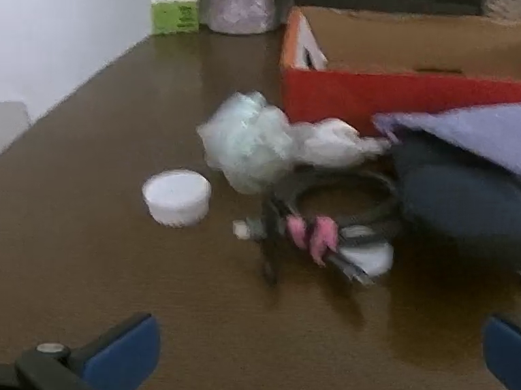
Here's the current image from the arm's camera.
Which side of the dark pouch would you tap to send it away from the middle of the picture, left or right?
left
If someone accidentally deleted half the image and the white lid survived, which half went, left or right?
right
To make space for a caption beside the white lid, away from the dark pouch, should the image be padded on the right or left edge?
left
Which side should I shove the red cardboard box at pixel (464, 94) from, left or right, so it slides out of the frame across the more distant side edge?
right
